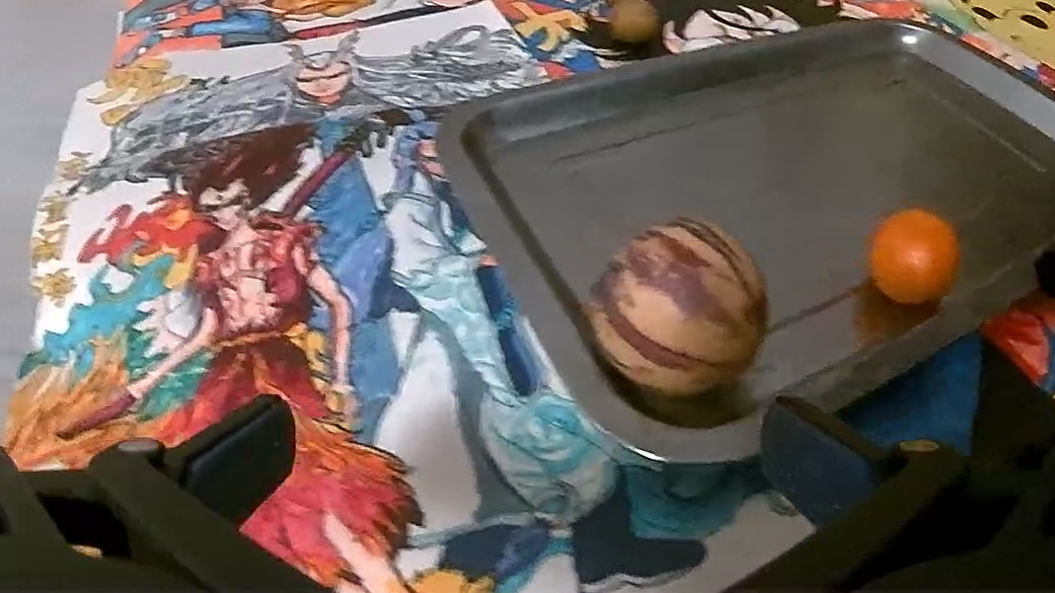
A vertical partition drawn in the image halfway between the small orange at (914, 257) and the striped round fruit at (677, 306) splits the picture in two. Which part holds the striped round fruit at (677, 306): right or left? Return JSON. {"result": "left"}
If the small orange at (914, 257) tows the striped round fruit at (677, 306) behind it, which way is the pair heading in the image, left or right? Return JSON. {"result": "right"}
